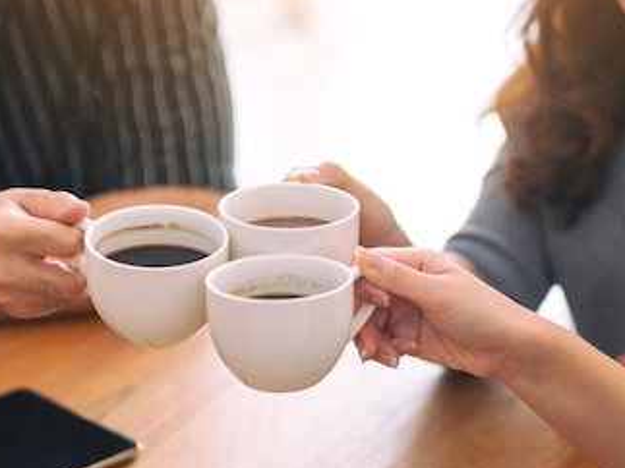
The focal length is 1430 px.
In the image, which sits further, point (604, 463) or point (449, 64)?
point (449, 64)

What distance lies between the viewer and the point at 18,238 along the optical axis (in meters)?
1.08

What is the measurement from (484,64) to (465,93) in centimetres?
22

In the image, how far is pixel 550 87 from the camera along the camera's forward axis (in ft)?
5.22

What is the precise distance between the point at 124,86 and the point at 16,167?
0.17 m

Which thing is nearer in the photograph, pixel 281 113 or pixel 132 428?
pixel 132 428

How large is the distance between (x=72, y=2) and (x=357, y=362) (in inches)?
28.3

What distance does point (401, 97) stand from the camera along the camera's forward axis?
405 centimetres

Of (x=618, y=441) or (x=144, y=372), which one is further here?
(x=144, y=372)

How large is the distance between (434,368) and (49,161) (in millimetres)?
685

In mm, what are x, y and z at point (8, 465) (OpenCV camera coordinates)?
(-244, 185, 1161)

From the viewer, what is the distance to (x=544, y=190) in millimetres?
1546

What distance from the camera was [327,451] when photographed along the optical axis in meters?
1.19

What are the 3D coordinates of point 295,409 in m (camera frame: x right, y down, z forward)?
(-0.02, 0.15, 1.25)

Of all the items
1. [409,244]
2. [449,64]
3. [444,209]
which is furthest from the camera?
[449,64]

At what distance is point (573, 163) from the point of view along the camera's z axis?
60.6 inches

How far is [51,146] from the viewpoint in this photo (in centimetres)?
180

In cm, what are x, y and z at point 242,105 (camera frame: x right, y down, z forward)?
(-20, -36, 403)

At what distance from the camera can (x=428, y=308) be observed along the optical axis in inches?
41.8

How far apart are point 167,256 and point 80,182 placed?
80 cm

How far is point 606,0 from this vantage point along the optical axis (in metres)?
1.56

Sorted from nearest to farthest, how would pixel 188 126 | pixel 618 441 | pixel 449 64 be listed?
pixel 618 441, pixel 188 126, pixel 449 64

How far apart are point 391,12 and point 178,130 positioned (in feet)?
9.83
